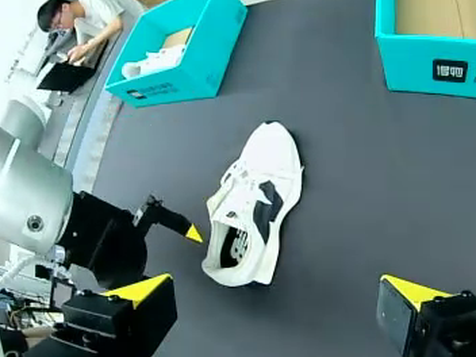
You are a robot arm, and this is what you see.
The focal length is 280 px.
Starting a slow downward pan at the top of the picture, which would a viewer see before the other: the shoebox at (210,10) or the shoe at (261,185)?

the shoebox

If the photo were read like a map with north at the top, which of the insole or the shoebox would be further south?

the insole

